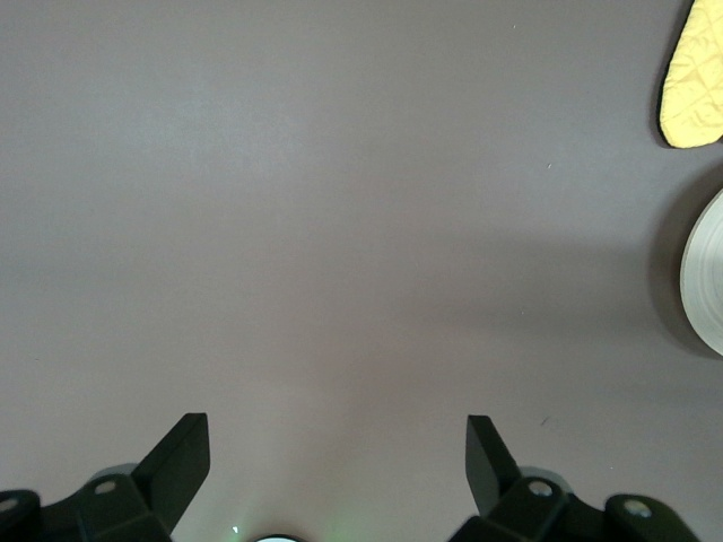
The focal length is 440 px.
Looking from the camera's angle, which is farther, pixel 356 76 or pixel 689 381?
pixel 689 381

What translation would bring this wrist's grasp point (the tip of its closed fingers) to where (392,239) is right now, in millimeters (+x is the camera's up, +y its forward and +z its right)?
(112, 440, 48)

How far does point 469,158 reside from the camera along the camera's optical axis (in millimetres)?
582

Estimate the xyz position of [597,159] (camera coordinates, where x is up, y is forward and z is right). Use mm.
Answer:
(156, 583, 311)

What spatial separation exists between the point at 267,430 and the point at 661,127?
0.692 m

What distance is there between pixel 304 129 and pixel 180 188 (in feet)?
0.610

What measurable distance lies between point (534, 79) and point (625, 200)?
20.6 centimetres

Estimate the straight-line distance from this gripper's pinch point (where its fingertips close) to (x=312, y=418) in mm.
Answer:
525

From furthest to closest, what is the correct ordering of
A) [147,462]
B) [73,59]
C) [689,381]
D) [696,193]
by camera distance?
[689,381]
[696,193]
[73,59]
[147,462]

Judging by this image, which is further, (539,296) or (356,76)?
(539,296)

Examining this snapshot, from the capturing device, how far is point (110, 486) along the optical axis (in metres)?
0.105

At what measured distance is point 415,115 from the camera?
0.570 meters

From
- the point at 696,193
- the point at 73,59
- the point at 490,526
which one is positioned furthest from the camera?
the point at 696,193

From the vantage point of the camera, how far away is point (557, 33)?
550 millimetres

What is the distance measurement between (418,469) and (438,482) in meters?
0.041

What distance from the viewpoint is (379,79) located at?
0.560m

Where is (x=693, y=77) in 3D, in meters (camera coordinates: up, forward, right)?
(0.250, 0.546, 0.412)

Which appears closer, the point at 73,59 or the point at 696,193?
the point at 73,59

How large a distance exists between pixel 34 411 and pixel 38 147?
1.284 ft

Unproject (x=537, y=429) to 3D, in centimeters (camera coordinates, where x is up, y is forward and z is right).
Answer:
(-23.6, 66.7, 26.4)

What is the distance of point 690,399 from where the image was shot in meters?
0.658

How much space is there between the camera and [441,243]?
23.85 inches

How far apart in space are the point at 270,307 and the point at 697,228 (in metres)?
0.596

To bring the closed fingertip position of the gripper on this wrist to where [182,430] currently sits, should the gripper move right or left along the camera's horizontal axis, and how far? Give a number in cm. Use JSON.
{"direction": "left", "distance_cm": 4.6}

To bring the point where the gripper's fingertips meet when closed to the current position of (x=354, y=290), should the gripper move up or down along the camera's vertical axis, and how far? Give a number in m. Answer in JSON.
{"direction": "up", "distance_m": 0.041}

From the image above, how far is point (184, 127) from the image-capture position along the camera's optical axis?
0.572 m

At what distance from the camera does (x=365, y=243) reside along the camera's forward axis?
60.5 cm
